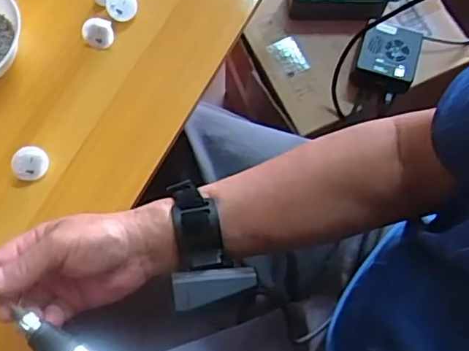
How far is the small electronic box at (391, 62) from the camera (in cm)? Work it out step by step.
Endpoints: (394, 25), (379, 89)
Physical size ≈ 8.7 cm
Size in the image = √((394 - 379)² + (89 - 25)²) = 66 px
Focal length ≈ 580 px
Depth = focal length · physical size / size in the image = 580 · 8.7 / 66 = 76.5 cm
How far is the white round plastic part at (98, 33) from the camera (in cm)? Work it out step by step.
Endpoints: (81, 33), (114, 33)
Physical size ≈ 3.5 cm
Size in the image = 114 - 81 = 33 px
Depth = focal length · physical size / size in the image = 580 · 3.5 / 33 = 61.5 cm
